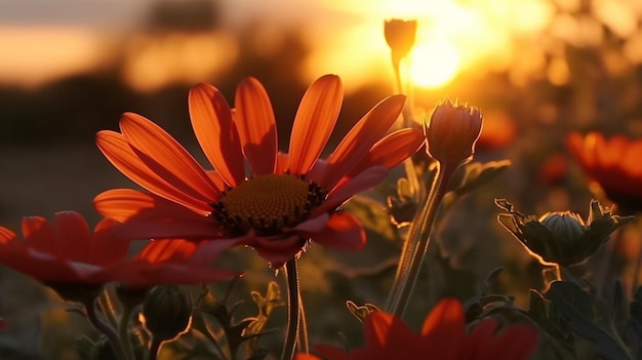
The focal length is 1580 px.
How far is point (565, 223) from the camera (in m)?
0.299
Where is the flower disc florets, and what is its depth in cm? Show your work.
Pixel: (268, 204)
Edges: (212, 215), (324, 192)
Size in the image = √((324 - 212)² + (215 - 192)²) = 114 px
Actual size ≈ 2.3 cm
Depth = focal length · actual size / size in the image = 1580 · 2.3 / 114 = 31.9 cm
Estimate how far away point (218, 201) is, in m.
0.322
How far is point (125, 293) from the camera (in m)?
0.279
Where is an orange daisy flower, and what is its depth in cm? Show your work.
Pixel: (270, 176)
Edges: (94, 201), (420, 146)
Size in the image = √((420 - 94)² + (201 - 146)²) = 331 px
Actual size ≈ 6.6 cm
Depth = focal length · actual size / size in the image = 1580 · 6.6 / 331 = 31.5 cm
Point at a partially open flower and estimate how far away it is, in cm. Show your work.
Pixel: (561, 232)
Edges: (499, 223), (630, 221)
Size in the image = √((630 - 499)² + (223 - 221)²) = 131 px
Actual size ≈ 2.5 cm
Depth = focal length · actual size / size in the image = 1580 · 2.5 / 131 = 30.2 cm
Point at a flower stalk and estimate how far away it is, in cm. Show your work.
Pixel: (449, 157)
Edges: (394, 313), (462, 106)
Size in the image = √((462 - 394)² + (313 - 106)²) = 218 px
Actual size ≈ 4.2 cm
Depth = focal length · actual size / size in the image = 1580 · 4.2 / 218 = 30.4 cm
